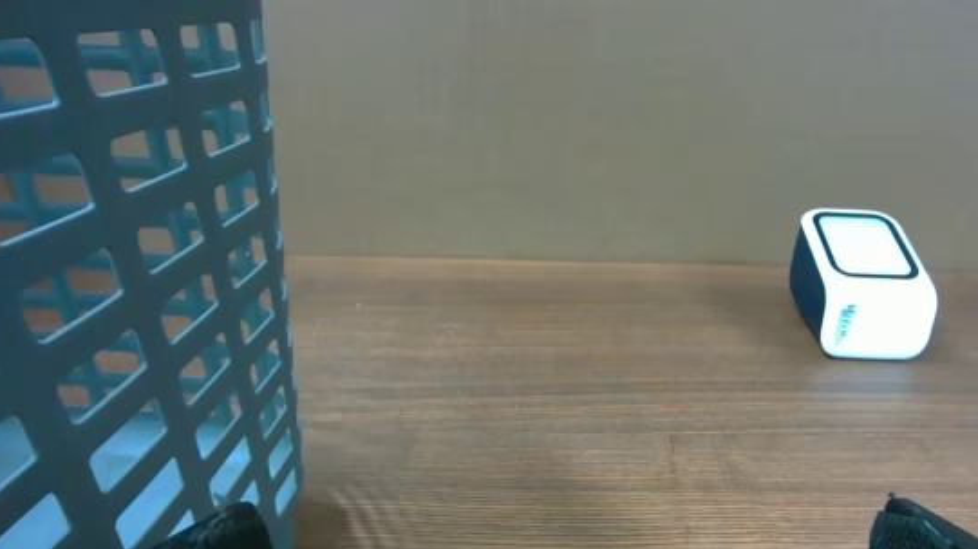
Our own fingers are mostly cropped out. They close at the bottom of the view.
Along the gripper's pointing direction, the grey basket near (158, 271) lies ahead of the fingertips by 3.1 in.
Relative to where the gripper currently aims, the grey basket near (158, 271) lies 4.5 in to the left and 0.6 in up.
